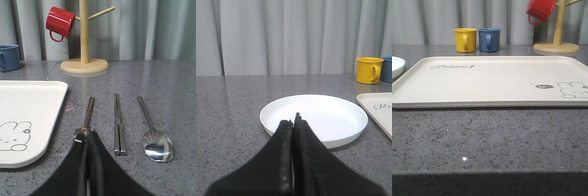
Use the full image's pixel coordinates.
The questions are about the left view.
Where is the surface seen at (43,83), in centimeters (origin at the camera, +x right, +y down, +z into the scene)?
(-12.4, -3.2, 45.2)

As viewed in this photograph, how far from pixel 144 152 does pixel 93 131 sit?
0.077 meters

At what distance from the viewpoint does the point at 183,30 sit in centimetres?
66.5

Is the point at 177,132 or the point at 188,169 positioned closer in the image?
the point at 188,169

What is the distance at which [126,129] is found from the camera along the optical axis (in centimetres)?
30.2

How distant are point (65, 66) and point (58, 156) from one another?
0.377 meters

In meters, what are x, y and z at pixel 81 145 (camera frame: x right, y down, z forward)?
(-0.008, 0.023, 0.097)

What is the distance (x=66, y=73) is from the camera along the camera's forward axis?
0.557m

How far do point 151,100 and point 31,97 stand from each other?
0.780 ft

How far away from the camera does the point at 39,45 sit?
2.263 ft

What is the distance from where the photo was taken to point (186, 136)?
28.9 centimetres

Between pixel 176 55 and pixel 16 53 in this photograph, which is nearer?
pixel 16 53

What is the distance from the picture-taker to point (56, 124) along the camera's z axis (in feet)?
1.024

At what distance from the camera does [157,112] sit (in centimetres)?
35.3

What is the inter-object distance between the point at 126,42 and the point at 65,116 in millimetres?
432

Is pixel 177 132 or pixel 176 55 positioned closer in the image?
pixel 177 132

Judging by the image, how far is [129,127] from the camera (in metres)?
0.309
